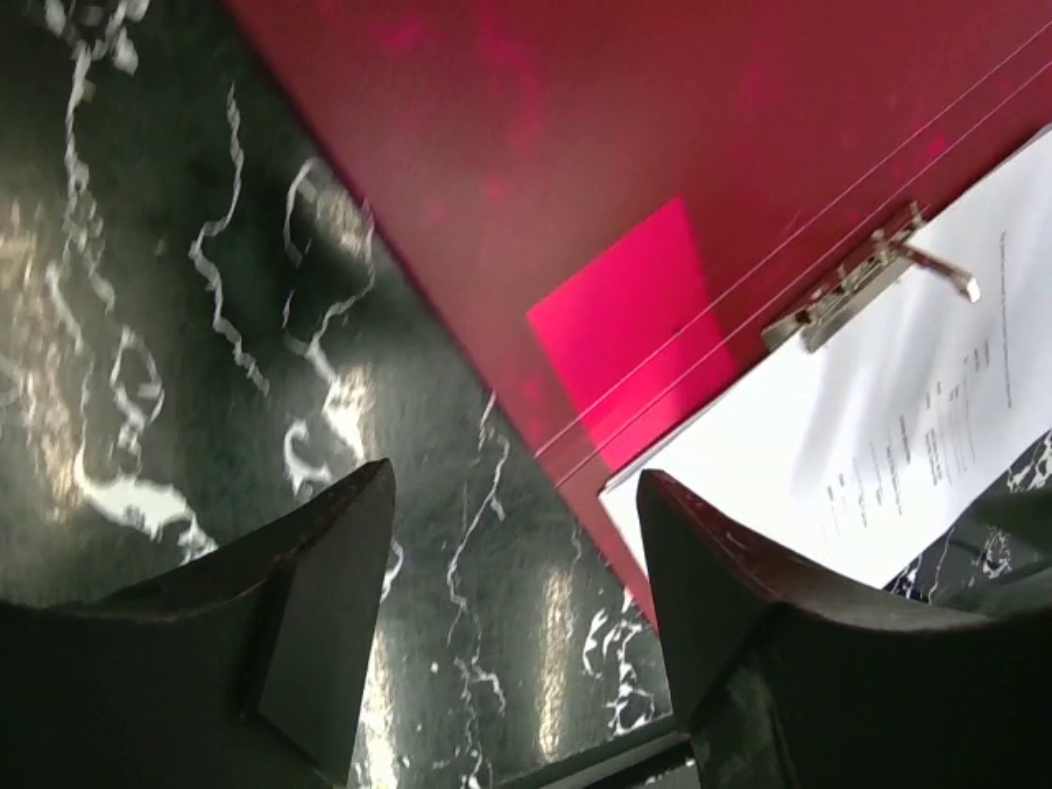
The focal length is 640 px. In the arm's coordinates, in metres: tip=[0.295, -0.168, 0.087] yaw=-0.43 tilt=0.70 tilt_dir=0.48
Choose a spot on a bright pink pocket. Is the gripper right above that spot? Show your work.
Bright pink pocket: at (635, 327)
Where the gripper would land: (416, 390)
Error right in the picture ≈ 0.086 m
Error up in the picture ≈ 0.014 m
Picture right, in the arm's axes = (cos(yaw), sin(yaw)) = (cos(-0.43), sin(-0.43)) = (0.909, -0.417)
Picture up, in the arm's axes = (-sin(yaw), cos(yaw)) = (0.417, 0.909)
Move = error right · picture right + error up · picture up = 0.086 · (0.909, -0.417) + 0.014 · (0.417, 0.909) = (0.084, -0.023) m
New position = tip + move = (0.295, -0.168) + (0.084, -0.023) = (0.379, -0.191) m
Distance to move = √(0.084² + (-0.023)²) = 0.087 m
Lined up (within 0.02 m)? 0.087 ≥ 0.02, so no
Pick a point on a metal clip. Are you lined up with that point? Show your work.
Metal clip: at (863, 280)
Where the gripper would land: (416, 390)
Error right in the picture ≈ 0.207 m
Error up in the picture ≈ 0.027 m
Picture right, in the arm's axes = (cos(yaw), sin(yaw)) = (cos(-0.43), sin(-0.43)) = (0.909, -0.417)
Picture up, in the arm's axes = (-sin(yaw), cos(yaw)) = (0.417, 0.909)
Move = error right · picture right + error up · picture up = 0.207 · (0.909, -0.417) + 0.027 · (0.417, 0.909) = (0.199, -0.062) m
New position = tip + move = (0.295, -0.168) + (0.199, -0.062) = (0.494, -0.230) m
Distance to move = √(0.199² + (-0.062)²) = 0.208 m
Lined up (within 0.02 m)? 0.208 ≥ 0.02, so no
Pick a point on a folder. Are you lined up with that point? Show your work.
Folder: at (658, 147)
Where the gripper would land: (416, 390)
Error right in the picture ≈ 0.089 m
Error up in the picture ≈ 0.078 m
Picture right, in the arm's axes = (cos(yaw), sin(yaw)) = (cos(-0.43), sin(-0.43)) = (0.909, -0.417)
Picture up, in the arm's axes = (-sin(yaw), cos(yaw)) = (0.417, 0.909)
Move = error right · picture right + error up · picture up = 0.089 · (0.909, -0.417) + 0.078 · (0.417, 0.909) = (0.113, 0.034) m
New position = tip + move = (0.295, -0.168) + (0.113, 0.034) = (0.408, -0.134) m
Distance to move = √(0.113² + 0.034²) = 0.118 m
Lined up (within 0.02 m)? 0.118 ≥ 0.02, so no
